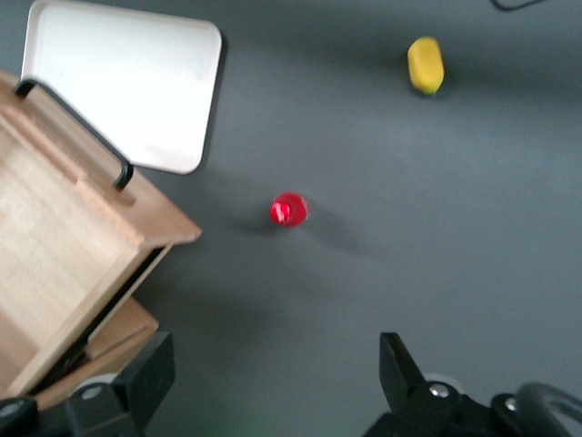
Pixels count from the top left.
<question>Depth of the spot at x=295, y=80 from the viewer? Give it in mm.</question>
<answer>618</answer>
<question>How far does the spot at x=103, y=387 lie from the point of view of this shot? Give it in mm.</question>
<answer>103</answer>
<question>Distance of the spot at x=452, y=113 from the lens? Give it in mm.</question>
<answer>593</answer>
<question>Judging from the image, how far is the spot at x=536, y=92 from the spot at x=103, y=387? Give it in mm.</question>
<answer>709</answer>
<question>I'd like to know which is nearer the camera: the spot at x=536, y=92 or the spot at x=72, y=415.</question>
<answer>spot at x=72, y=415</answer>
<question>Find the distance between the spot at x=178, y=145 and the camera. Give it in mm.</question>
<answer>644</answer>
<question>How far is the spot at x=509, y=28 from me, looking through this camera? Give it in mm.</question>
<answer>576</answer>
